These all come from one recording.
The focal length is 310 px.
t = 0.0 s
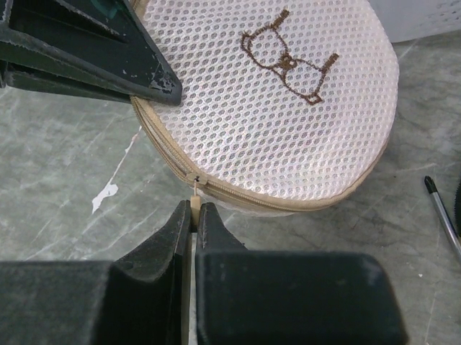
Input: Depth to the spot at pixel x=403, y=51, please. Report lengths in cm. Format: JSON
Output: {"result_cm": 30.0}
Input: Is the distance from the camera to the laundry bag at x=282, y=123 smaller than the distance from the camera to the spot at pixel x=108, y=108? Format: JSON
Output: {"result": true}
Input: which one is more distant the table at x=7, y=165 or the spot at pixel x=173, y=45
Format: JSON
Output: {"result": "table at x=7, y=165"}
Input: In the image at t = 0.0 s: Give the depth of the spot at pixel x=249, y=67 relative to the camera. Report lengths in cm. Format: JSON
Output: {"result_cm": 16.7}
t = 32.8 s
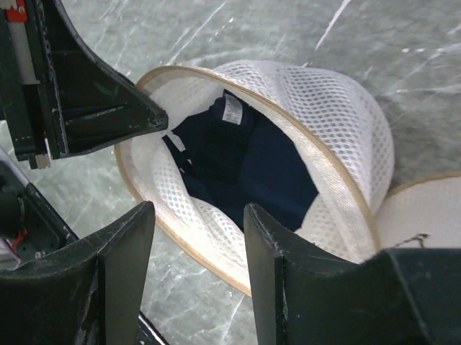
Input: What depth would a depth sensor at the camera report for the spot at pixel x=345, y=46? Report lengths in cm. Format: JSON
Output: {"result_cm": 29.2}
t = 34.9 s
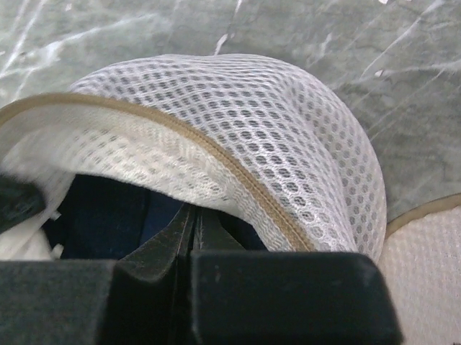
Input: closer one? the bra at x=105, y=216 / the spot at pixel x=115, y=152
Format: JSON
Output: {"result": "spot at pixel x=115, y=152"}
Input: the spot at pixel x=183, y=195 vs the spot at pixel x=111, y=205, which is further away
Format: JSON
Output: {"result": "spot at pixel x=111, y=205"}
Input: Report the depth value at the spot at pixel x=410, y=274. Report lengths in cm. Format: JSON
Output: {"result_cm": 16.5}
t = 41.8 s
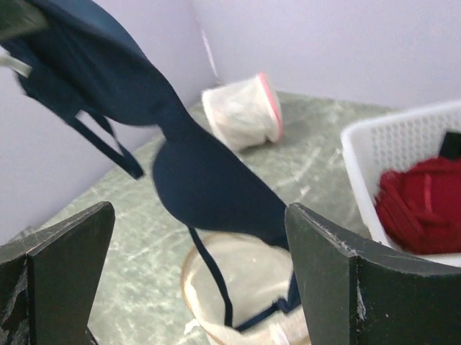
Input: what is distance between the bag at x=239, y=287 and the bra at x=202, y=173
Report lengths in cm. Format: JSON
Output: {"result_cm": 28.3}
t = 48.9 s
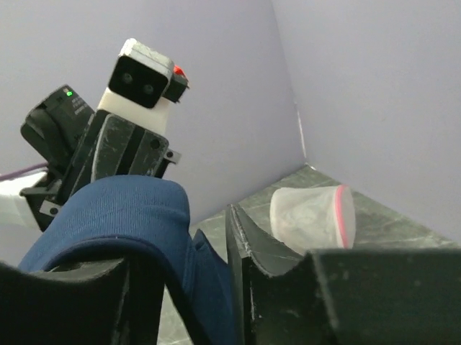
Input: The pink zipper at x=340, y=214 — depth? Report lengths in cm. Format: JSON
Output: {"result_cm": 58.5}
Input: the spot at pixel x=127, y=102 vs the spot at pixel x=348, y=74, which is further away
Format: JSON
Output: {"result": "spot at pixel x=348, y=74"}
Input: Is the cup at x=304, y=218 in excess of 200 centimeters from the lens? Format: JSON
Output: {"result": false}
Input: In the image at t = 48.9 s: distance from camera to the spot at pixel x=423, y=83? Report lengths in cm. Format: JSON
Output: {"result_cm": 54.3}
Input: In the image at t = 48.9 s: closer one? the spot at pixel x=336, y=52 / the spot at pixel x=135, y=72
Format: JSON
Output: {"result": "spot at pixel x=135, y=72"}
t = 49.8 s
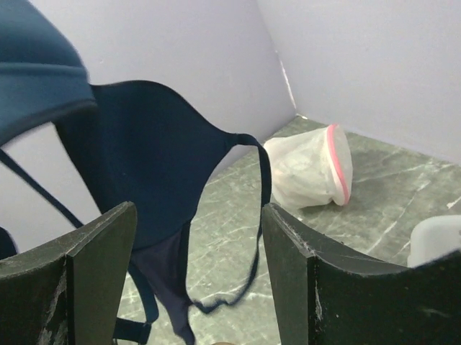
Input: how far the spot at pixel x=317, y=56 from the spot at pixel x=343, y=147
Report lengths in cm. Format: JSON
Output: {"result_cm": 28.0}
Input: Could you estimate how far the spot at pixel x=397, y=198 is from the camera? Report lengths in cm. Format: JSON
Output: {"result_cm": 58.8}
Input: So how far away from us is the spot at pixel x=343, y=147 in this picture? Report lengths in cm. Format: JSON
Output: {"result_cm": 59.5}
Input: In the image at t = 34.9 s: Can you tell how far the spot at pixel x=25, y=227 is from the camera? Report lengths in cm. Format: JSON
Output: {"result_cm": 14.3}
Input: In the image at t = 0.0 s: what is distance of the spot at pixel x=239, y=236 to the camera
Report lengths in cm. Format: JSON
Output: {"result_cm": 26.5}
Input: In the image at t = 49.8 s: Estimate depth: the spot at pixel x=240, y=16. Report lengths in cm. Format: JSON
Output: {"result_cm": 80.9}
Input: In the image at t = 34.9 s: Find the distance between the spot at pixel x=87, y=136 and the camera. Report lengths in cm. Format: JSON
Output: {"result_cm": 11.1}
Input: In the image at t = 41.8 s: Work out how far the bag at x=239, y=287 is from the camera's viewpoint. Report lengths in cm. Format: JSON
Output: {"result_cm": 45.4}
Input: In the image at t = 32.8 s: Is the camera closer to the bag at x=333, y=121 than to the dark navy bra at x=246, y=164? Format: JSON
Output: {"result": true}
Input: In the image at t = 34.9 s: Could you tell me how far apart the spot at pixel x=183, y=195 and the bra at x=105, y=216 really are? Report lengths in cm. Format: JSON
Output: {"result_cm": 7.3}
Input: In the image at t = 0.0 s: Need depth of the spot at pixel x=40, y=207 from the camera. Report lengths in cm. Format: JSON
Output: {"result_cm": 29.2}
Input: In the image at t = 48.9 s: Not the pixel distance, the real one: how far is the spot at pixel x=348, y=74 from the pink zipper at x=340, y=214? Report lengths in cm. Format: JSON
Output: {"result_cm": 31.3}
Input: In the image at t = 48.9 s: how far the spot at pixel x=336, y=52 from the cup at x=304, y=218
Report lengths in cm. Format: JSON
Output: {"result_cm": 37.1}
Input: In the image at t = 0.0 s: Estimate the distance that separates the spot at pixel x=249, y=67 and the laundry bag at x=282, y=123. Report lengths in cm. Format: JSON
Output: {"result_cm": 3.4}
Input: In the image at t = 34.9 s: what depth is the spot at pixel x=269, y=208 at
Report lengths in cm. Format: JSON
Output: {"result_cm": 9.2}
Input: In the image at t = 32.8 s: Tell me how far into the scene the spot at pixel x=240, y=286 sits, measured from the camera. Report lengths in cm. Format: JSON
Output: {"result_cm": 20.2}
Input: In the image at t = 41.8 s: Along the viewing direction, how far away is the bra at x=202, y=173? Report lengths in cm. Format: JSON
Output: {"result_cm": 22.7}
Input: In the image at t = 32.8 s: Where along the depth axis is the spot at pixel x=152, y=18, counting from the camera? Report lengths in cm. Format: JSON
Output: {"result_cm": 38.2}
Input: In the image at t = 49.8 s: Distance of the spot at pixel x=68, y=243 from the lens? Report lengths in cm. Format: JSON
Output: {"result_cm": 9.0}
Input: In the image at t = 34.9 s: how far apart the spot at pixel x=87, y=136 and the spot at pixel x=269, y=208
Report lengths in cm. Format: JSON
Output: {"result_cm": 7.1}
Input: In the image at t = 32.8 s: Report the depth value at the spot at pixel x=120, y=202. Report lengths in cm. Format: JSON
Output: {"result_cm": 37.0}
